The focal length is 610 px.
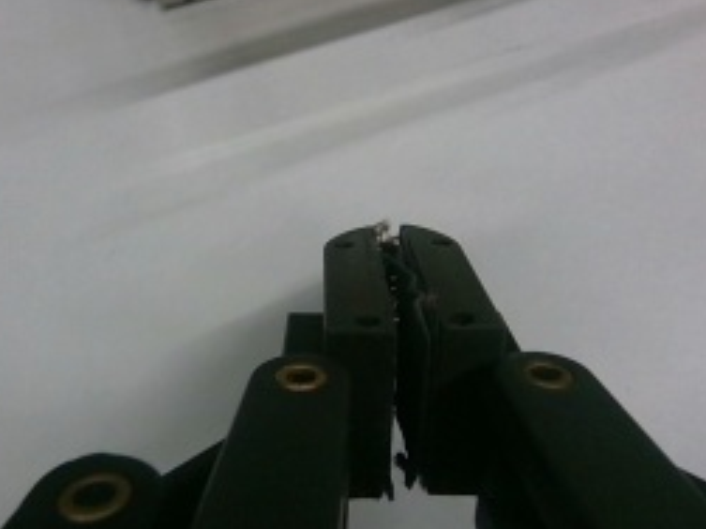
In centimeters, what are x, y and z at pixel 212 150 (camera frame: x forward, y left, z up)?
(16.4, 3.8, 3.1)

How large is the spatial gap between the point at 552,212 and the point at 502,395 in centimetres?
9.5

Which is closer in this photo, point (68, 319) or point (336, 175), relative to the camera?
point (68, 319)

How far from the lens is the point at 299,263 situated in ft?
0.483

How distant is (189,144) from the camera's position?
0.541 feet

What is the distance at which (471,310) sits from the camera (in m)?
0.081

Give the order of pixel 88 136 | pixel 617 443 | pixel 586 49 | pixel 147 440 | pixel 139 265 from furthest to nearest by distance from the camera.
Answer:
pixel 586 49, pixel 88 136, pixel 139 265, pixel 147 440, pixel 617 443

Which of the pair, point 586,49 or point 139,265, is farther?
point 586,49

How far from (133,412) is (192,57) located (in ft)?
0.355

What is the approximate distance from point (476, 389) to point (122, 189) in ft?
0.375

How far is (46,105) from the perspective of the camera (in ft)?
0.562

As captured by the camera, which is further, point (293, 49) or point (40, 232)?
point (293, 49)

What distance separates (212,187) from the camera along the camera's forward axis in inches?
6.22

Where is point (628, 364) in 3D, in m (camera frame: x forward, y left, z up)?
(0.137, -0.061, -0.022)

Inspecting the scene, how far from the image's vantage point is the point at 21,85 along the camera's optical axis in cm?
17.5

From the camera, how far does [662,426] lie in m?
0.130

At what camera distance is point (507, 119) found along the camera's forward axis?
0.172 metres

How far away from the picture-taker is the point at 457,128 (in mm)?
170

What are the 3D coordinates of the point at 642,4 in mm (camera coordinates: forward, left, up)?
(199, -93, 84)

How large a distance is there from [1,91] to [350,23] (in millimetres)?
106

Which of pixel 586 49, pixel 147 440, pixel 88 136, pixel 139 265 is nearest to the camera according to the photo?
pixel 147 440

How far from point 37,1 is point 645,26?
0.640ft

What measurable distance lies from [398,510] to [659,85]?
14.2 centimetres
